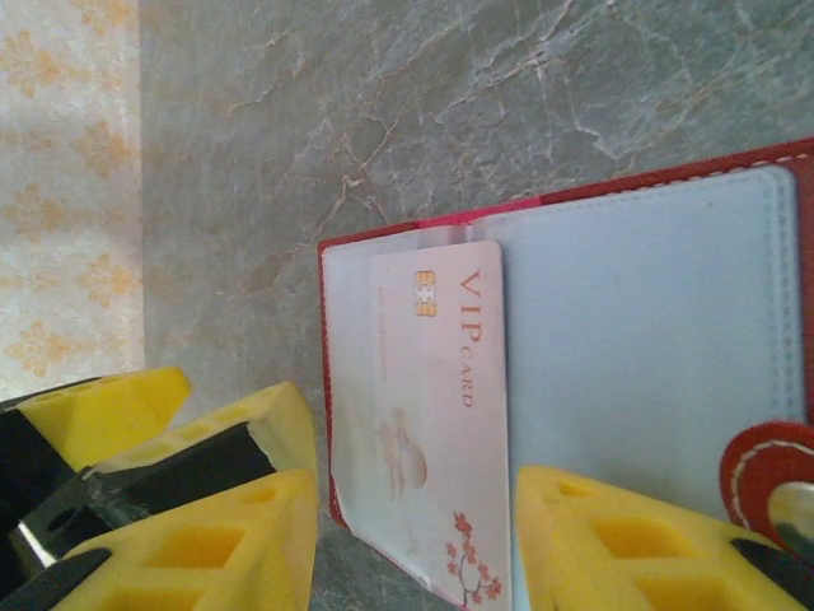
**Pretend the robot grabs the red card holder seen at (636, 320) and brings it to the pale pink VIP credit card seen at (439, 407). Does the gripper carry it left or right in the frame?**
Left

**to bring the pale pink VIP credit card seen at (439, 407) to the red card holder seen at (636, 320), closer to camera or farther from camera?**
Closer

